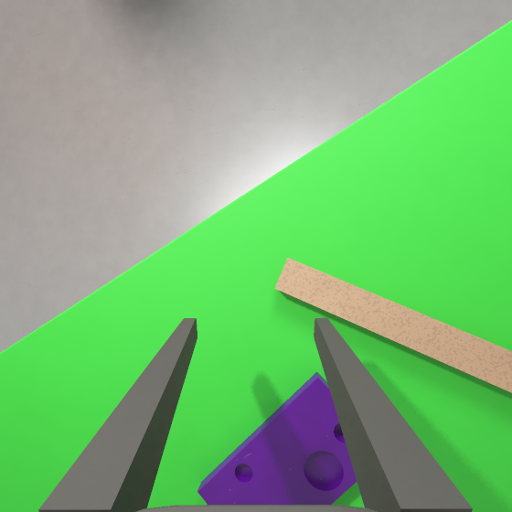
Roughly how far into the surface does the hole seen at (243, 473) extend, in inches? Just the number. 0.2
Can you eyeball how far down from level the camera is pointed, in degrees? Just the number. 81
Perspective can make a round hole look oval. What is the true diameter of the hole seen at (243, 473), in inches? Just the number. 0.5
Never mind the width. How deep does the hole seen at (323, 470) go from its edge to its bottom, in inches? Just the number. 0.2
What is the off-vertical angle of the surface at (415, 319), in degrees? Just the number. 90
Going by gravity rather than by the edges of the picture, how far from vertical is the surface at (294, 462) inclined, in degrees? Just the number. 90
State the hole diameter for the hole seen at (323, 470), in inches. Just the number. 1.0
